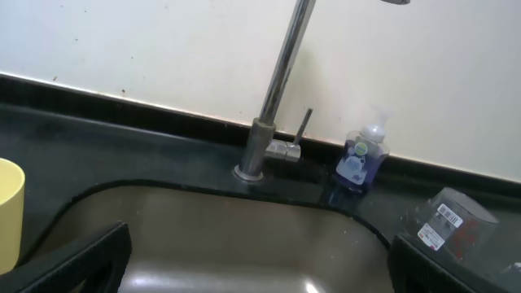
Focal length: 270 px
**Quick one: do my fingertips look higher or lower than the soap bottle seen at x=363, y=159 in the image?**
lower

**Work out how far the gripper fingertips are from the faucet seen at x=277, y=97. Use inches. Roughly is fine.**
12

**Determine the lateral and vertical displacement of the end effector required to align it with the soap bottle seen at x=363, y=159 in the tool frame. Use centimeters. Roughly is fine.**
18 to the right, 17 down

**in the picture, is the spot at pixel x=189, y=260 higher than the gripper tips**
no

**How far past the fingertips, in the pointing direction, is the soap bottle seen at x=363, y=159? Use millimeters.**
340

